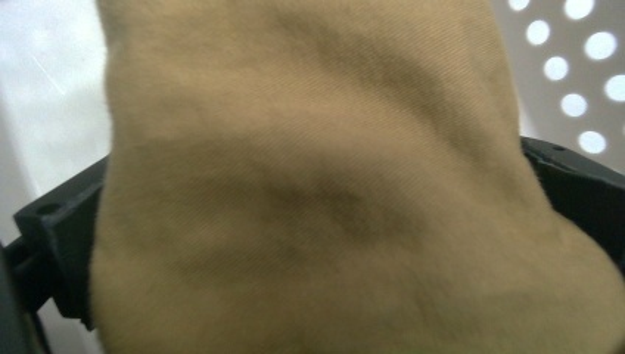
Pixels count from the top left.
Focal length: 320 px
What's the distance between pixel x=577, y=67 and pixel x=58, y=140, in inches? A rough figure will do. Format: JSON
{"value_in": 7}
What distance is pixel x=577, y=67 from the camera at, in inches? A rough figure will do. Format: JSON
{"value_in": 4}
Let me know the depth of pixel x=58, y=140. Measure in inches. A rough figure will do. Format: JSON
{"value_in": 5}
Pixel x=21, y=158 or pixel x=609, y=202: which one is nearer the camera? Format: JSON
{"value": "pixel x=609, y=202"}
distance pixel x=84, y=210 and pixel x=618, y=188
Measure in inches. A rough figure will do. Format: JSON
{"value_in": 4}
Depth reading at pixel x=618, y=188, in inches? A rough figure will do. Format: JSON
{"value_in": 3}
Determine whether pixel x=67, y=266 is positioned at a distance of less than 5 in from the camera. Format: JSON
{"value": true}
